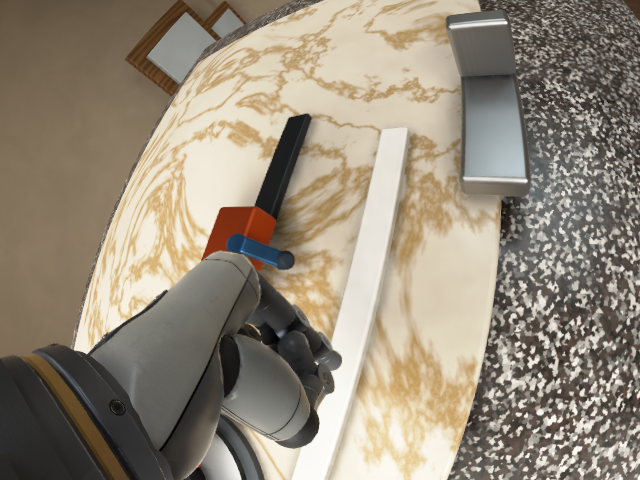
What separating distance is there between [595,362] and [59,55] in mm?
2629

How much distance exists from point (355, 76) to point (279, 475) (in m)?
0.475

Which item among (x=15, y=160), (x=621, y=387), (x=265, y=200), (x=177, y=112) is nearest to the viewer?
(x=621, y=387)

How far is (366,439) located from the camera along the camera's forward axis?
0.659ft

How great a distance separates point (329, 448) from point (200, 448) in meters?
0.177

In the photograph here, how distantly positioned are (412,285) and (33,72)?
2.401 meters

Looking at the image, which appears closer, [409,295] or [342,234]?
[409,295]

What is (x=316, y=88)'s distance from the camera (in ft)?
1.332

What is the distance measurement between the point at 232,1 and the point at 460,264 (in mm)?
3089

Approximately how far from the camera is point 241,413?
0.289 feet

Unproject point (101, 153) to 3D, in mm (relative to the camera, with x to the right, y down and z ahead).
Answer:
(-1517, -600, 1668)

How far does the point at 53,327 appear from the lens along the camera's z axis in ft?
4.645

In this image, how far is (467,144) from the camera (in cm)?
22.3

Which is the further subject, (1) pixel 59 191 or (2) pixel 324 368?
(1) pixel 59 191

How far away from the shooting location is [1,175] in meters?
1.079

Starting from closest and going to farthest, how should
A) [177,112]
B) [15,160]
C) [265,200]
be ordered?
1. [265,200]
2. [177,112]
3. [15,160]

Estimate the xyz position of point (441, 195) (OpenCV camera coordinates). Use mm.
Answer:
(106, -39, 248)

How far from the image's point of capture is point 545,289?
0.676 ft

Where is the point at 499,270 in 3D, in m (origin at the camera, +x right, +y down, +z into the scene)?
(0.158, 0.027, 0.235)

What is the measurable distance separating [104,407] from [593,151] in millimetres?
386

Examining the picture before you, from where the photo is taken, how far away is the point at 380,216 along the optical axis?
25.9 cm

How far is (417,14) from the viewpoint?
0.366 metres

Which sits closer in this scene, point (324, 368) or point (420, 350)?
point (324, 368)
